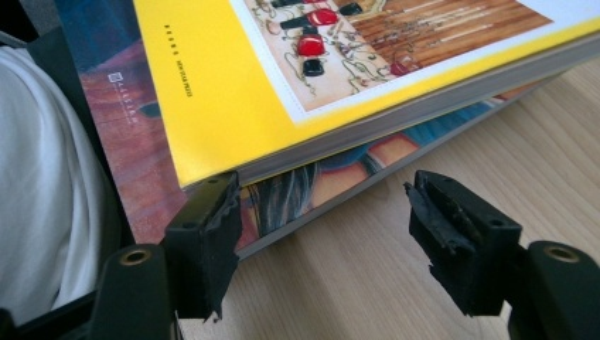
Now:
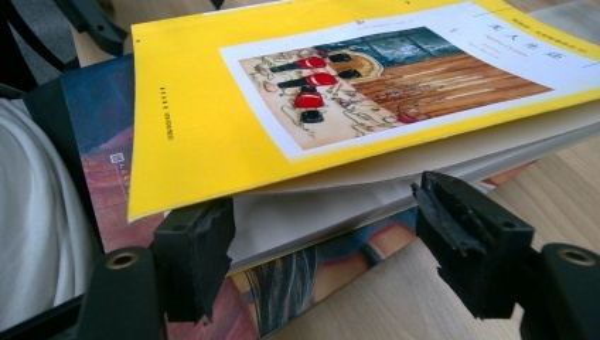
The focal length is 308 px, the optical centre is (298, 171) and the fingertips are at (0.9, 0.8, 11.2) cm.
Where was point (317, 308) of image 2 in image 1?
[316, 223]
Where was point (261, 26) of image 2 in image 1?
out of view
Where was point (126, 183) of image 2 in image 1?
[125, 100]
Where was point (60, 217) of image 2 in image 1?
[70, 153]
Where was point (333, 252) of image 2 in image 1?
[332, 163]
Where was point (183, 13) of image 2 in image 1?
out of view
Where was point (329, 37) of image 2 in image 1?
out of view
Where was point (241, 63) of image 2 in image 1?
out of view
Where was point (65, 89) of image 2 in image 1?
[60, 13]
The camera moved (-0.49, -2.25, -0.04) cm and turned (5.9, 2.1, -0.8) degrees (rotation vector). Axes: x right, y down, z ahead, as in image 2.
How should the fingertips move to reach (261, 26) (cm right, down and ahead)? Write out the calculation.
In image 1: out of view, so can't triangulate
Depth ≈ 17.2 cm
Right of the camera = (x - centre x) × depth / focal length = (261 - 298) × 17.2 / 308 = -2.1 cm
Down from the camera = (y - centre y) × depth / focal length = (26 - 171) × 17.2 / 308 = -8.1 cm
Offset = (right, down, depth) - fingertips = (-2.1, -8.1, 17.2) - (0.9, 0.8, 11.2) = (-3.0, -8.9, 6.0) cm
Between the fingers? no
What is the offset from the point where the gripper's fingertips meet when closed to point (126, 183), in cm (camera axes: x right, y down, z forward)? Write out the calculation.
In image 1: (125, 100)
Lens distortion: small
With the camera's turn undone = (125, 100) rotated by (-5.9, -2.1, 0.8) degrees = (114, 129)
Disparity in y = 129 - 183 = -54 px
Pixels from centre = 129 - 171 = -42 px
Depth = (focal length × move down - pixels from centre × move ahead) / disparity = (308 × (-2.25) - (-42) × (-0.04)) / (-54) = (-693 - 1.68) / (-54) = -694.68 / (-54) = 12.9 cm
Right of the camera = (x - centre x) × depth / focal length = (126 - 298) × 12.9 / 308 = -7.2 cm
Down from the camera = (y - centre y) × depth / focal length = (183 - 171) × 12.9 / 308 = 0.5 cm
Offset = (right, down, depth) - fingertips = (-7.2, 0.5, 12.9) - (0.9, 0.8, 11.2) = (-8.1, -0.3, 1.7) cm
Between the fingers? no
